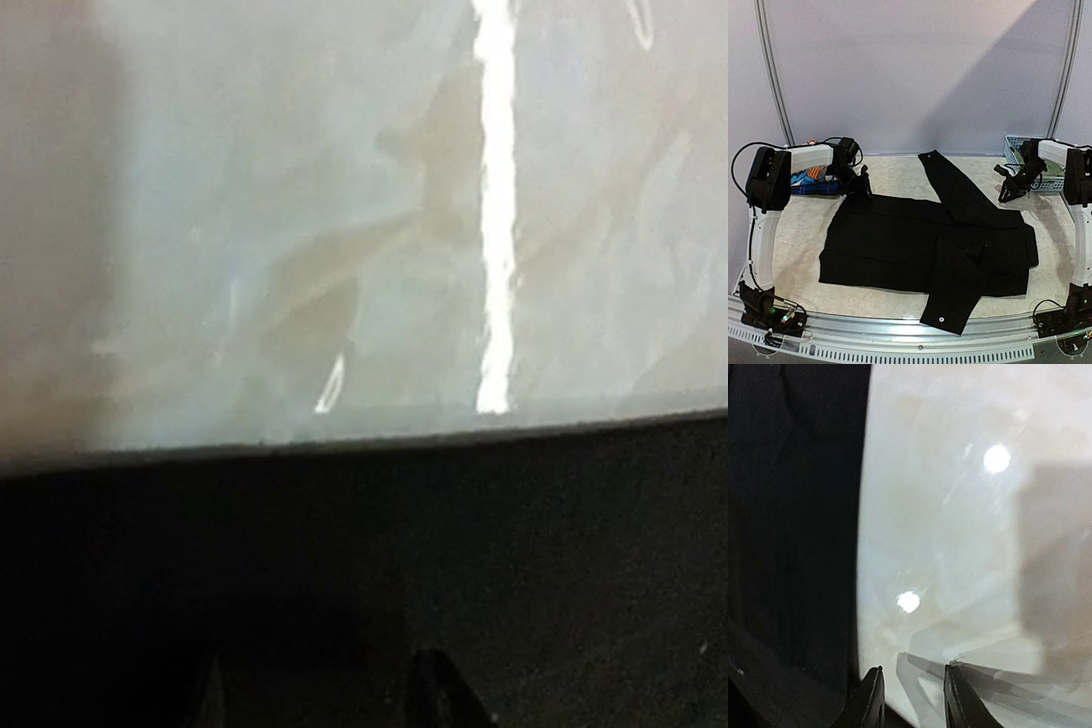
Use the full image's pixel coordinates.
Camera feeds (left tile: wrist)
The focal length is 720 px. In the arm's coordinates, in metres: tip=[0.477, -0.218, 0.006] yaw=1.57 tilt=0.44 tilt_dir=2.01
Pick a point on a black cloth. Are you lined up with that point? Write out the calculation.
Black cloth: pixel (590, 577)
Going straight down, the gripper lands at: (291, 650)
Error right in the image ≈ 0.061 m
Error up in the image ≈ -0.006 m, ignoring height (the point only appears above the landing spot because of the viewpoint)
Image right, in the arm's axes = (cos(yaw), sin(yaw)) = (cos(1.57), sin(1.57)) = (0.001, 1.000)
Image up, in the arm's axes = (-sin(yaw), cos(yaw)) = (-1.000, 0.001)
Move = error right * image right + error up * image up = 0.061 * (0.001, 1.000) + (-0.006) * (-1.000, 0.001) = (0.006, 0.061) m
Target = tip + move = (0.477, -0.218) + (0.006, 0.061) = (0.483, -0.157) m
Distance to move = sqrt(0.006^2 + 0.061^2) = 0.061 m
Lined up (within 0.02 m)? 0.061 >= 0.02, so no
